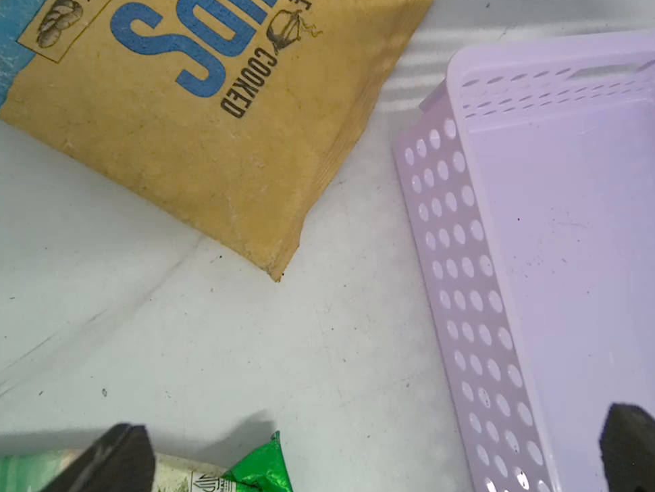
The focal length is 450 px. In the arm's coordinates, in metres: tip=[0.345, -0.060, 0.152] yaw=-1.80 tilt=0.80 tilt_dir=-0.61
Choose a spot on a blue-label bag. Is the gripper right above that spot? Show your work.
Blue-label bag: pixel (171, 40)
Where the gripper would land: (248, 366)
Offset right in the image ≈ -0.047 m
Offset up in the image ≈ 0.139 m
Image right, in the arm's axes = (cos(yaw), sin(yaw)) = (cos(-1.80), sin(-1.80)) = (-0.227, -0.974)
Image up, in the arm's axes = (-sin(yaw), cos(yaw)) = (0.974, -0.227)
Move = offset right · image right + offset up · image up = -0.047 · (-0.227, -0.974) + 0.139 · (0.974, -0.227) = (0.146, 0.014) m
Target = tip + move = (0.345, -0.060) + (0.146, 0.014) = (0.491, -0.046) m
Distance to move = √(0.146² + 0.014²) = 0.147 m
Lined up (within 0.02 m)? 0.147 ≥ 0.02, so no
